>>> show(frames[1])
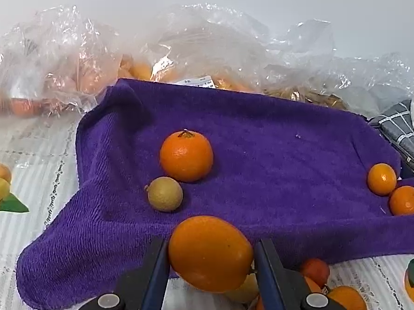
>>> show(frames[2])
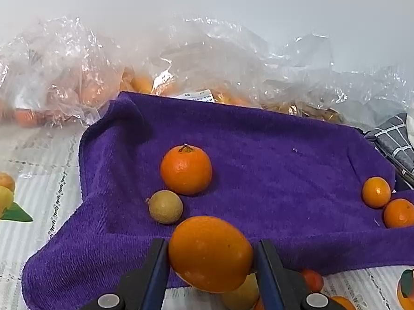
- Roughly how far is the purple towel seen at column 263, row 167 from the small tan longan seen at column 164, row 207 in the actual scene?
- Approximately 0.140 meters.
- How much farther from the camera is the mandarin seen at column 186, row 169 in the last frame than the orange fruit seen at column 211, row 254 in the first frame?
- 0.113 meters.
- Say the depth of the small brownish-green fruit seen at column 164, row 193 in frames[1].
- Approximately 0.190 meters.
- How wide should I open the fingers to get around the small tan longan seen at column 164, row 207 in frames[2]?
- Approximately 0.024 meters.
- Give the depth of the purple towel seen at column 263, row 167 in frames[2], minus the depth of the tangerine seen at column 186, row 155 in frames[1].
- 0.088 meters.
